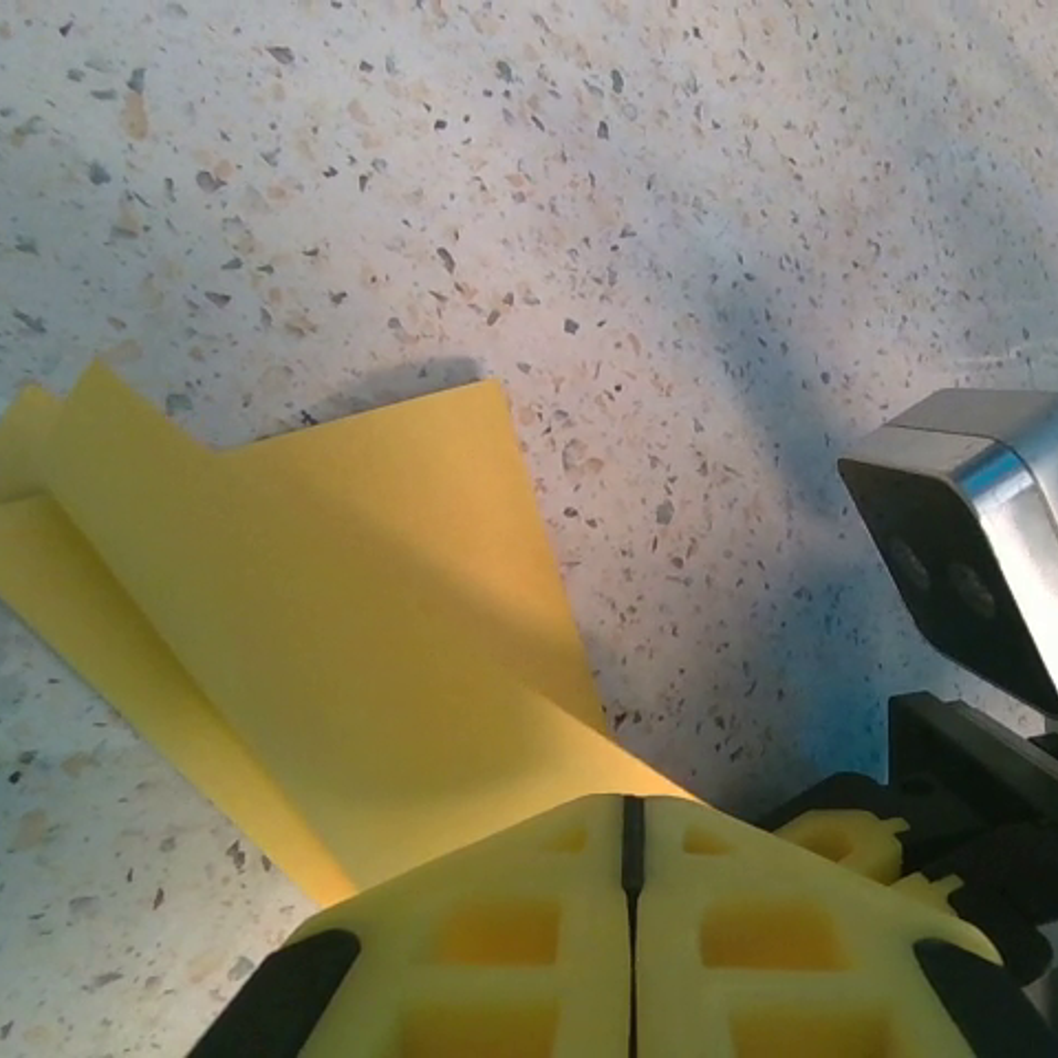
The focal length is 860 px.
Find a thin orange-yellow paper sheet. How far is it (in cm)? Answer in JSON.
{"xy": [322, 611], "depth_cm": 11.8}
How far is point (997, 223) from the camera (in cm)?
26.5
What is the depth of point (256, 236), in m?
0.119
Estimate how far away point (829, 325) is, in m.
0.205
